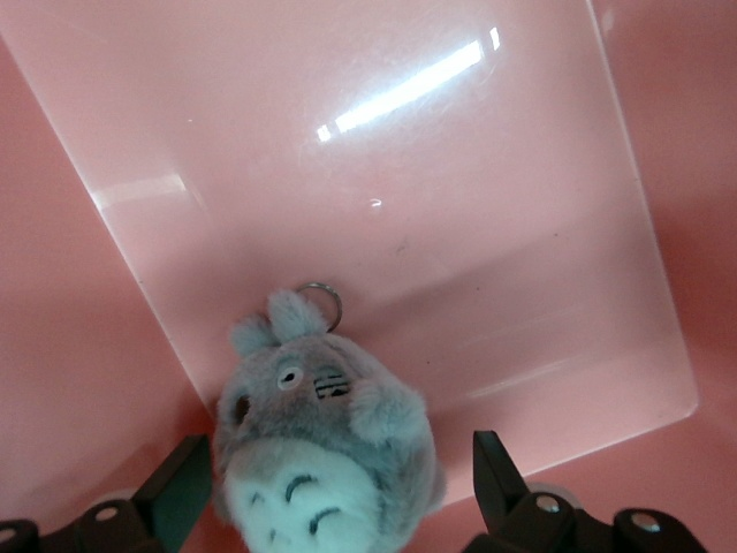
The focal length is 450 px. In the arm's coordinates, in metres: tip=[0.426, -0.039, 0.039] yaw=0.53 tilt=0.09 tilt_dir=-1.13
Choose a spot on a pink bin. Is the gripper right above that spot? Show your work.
Pink bin: at (462, 207)
Where the gripper would land: (341, 440)
Gap right in the image ≈ 0.050 m
Gap up in the image ≈ 0.082 m
Image right, in the arm's axes = (cos(yaw), sin(yaw)) = (cos(0.53), sin(0.53)) = (0.863, 0.506)
Image up, in the arm's axes = (-sin(yaw), cos(yaw)) = (-0.506, 0.863)
Move = gap right × image right + gap up × image up = 0.050 × (0.863, 0.506) + 0.082 × (-0.506, 0.863) = (0.002, 0.096) m
New position = tip + move = (0.426, -0.039) + (0.002, 0.096) = (0.428, 0.057) m
Distance to move = √(0.002² + 0.096²) = 0.096 m
Lined up (within 0.02 m)? 0.096 ≥ 0.02, so no
